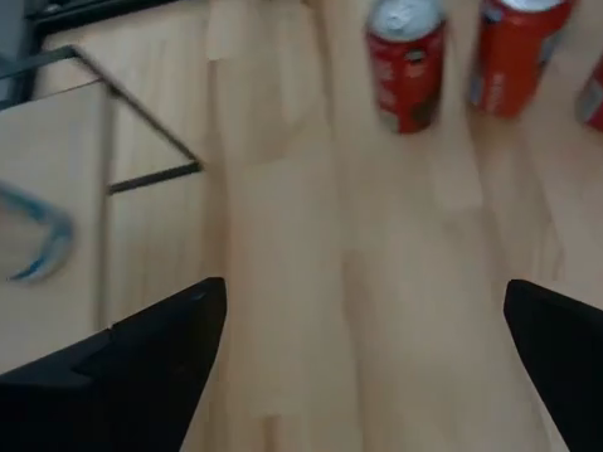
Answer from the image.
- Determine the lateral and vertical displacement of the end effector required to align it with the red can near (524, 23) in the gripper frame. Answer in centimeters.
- 12.4cm to the right, 9.5cm up.
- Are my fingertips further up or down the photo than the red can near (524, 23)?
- Down.
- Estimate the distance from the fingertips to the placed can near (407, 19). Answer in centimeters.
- About 25.4cm.
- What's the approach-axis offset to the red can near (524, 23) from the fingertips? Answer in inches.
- About 8.7in.
